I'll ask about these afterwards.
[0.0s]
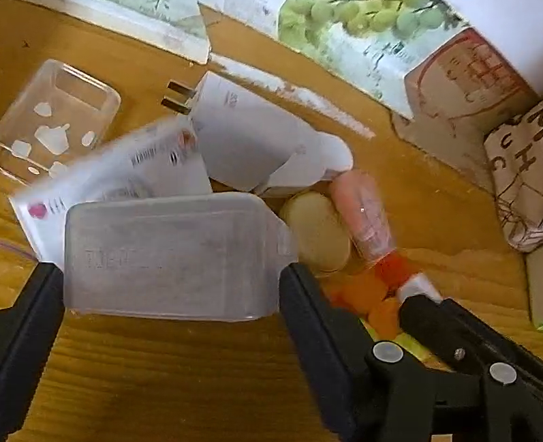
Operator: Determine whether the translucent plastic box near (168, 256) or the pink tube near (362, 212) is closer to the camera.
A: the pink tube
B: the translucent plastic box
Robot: B
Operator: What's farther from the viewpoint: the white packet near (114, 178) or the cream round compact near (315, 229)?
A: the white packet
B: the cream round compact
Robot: B
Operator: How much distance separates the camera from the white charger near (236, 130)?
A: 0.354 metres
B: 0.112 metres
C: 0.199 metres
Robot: C
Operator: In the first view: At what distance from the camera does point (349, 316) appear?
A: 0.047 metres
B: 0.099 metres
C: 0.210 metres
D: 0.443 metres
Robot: B
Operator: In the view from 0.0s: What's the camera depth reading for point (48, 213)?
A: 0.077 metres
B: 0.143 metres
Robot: B
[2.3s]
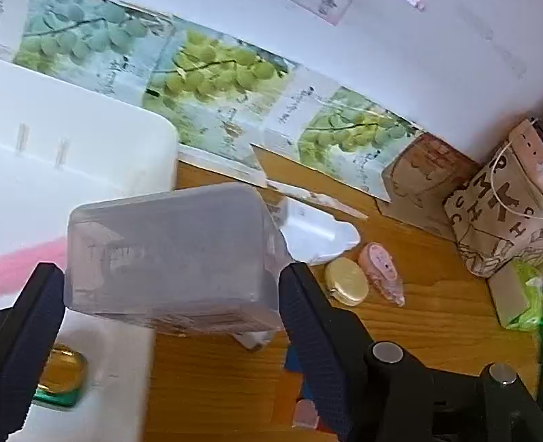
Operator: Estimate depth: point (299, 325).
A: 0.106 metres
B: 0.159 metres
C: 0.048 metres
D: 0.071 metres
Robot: A
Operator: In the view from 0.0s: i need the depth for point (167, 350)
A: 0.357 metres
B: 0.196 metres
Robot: B
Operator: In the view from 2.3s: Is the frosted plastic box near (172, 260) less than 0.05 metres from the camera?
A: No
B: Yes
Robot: A
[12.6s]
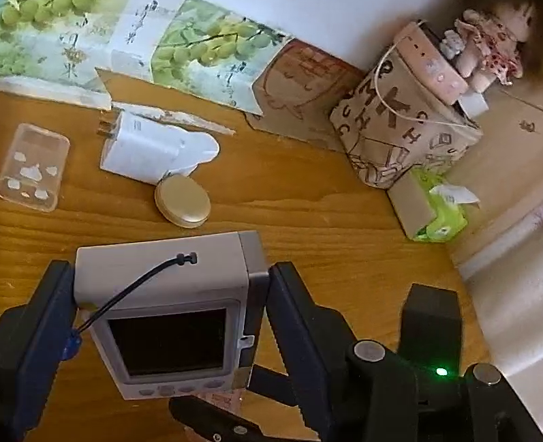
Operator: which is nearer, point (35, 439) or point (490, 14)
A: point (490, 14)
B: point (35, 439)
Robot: B
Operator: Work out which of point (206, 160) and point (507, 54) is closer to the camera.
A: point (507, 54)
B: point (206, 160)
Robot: B
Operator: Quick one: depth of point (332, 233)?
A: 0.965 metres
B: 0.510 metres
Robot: B
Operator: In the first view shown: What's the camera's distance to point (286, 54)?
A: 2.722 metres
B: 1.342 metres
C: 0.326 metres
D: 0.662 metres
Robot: C
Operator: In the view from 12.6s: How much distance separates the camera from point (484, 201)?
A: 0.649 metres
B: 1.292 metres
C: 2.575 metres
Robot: A
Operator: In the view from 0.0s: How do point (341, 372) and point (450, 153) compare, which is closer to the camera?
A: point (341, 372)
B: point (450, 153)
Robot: A
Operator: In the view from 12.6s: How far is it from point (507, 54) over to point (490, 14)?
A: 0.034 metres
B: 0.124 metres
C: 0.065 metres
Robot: C
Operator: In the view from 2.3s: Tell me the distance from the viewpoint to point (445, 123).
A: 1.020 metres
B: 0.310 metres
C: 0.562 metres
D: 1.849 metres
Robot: C
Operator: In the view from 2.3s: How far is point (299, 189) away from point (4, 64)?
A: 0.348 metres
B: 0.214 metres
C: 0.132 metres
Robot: A
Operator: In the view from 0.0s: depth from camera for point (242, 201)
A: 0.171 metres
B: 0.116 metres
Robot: B
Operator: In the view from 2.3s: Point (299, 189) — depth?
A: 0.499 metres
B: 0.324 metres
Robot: A
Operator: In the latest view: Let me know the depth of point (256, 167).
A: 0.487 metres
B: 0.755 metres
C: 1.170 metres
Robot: A
